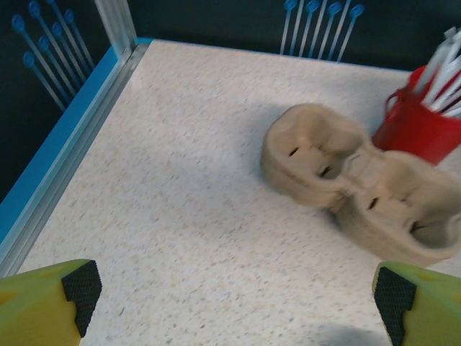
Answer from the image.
**Question:** how much left or right till im lined up with the brown pulp cup carrier at (360, 181)
1. left: 12.9 centimeters
2. right: 12.9 centimeters
**Answer:** 2.

**Question:** Say the depth of the brown pulp cup carrier at (360, 181).
1. 28.6 centimeters
2. 14.7 centimeters
**Answer:** 1.

**Question:** Robot self-check: advance 30 centimeters in gripper direction; still short of the red cup at (414, 126)?
1. No
2. Yes
**Answer:** 1.

**Question:** The red cup at (414, 126) — left of the gripper or not?
1. Yes
2. No
**Answer:** 2.

